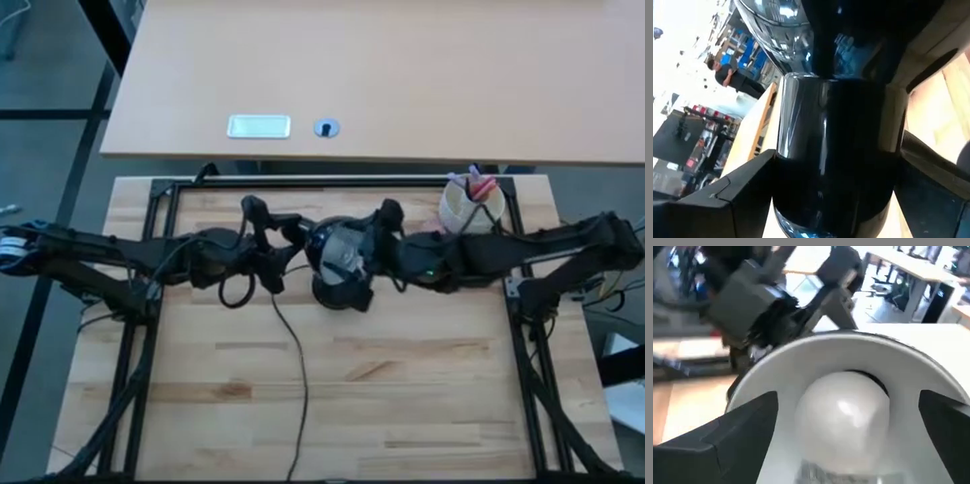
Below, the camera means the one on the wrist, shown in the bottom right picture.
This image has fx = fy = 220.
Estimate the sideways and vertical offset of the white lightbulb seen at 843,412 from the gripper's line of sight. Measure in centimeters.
left by 0.5 centimetres, down by 2.0 centimetres
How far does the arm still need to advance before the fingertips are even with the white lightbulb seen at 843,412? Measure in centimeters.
2.2 centimetres
